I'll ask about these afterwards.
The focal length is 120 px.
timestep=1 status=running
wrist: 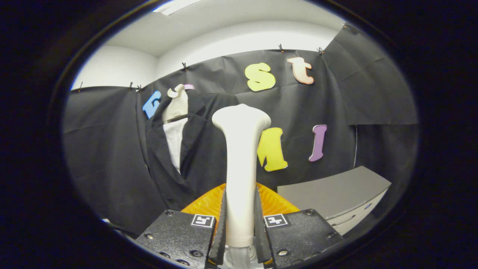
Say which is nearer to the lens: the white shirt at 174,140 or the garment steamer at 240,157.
the garment steamer
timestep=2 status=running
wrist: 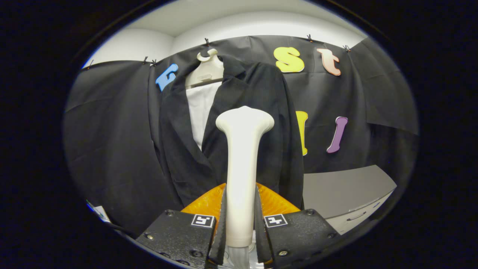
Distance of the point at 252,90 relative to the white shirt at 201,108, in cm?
The distance is about 14.2 centimeters.
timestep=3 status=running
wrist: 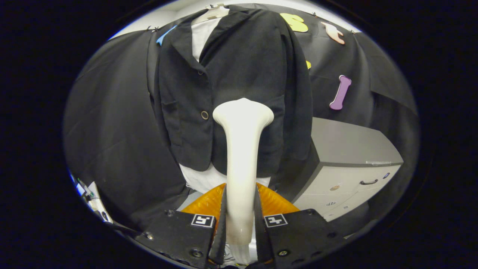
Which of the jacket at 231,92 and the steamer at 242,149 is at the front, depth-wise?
Closer: the steamer
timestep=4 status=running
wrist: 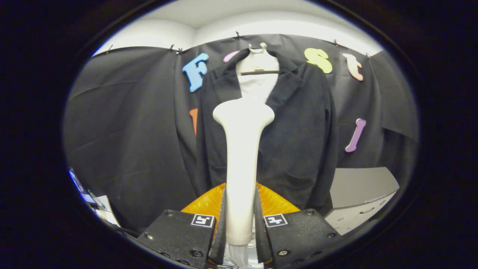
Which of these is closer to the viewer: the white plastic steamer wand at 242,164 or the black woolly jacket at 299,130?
Should be the white plastic steamer wand.
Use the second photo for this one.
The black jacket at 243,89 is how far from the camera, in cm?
It's 26.5 centimeters away.
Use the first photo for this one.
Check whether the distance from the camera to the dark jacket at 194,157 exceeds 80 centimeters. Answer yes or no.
no
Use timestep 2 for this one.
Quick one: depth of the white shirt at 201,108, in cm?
Maybe 30.2 centimeters.
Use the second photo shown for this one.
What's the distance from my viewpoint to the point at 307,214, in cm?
5.9 centimeters, roughly.
